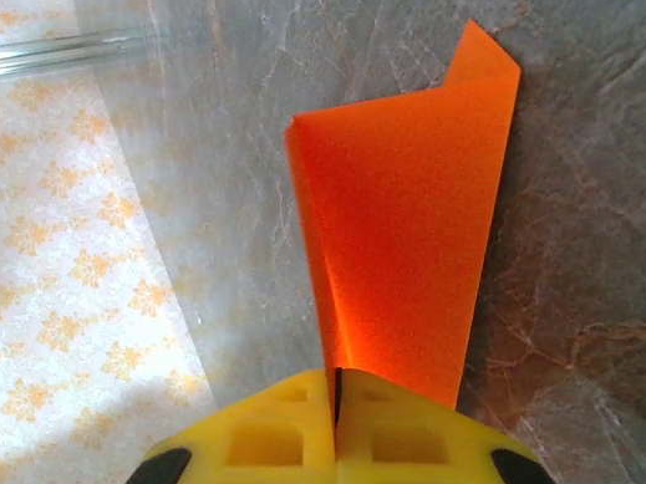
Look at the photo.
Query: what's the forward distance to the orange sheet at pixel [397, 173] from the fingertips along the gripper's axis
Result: 0.027m
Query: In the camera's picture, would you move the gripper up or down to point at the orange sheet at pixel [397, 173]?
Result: Up
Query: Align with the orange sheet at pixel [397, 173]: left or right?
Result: Right
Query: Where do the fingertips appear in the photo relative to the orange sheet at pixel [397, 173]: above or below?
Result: Below
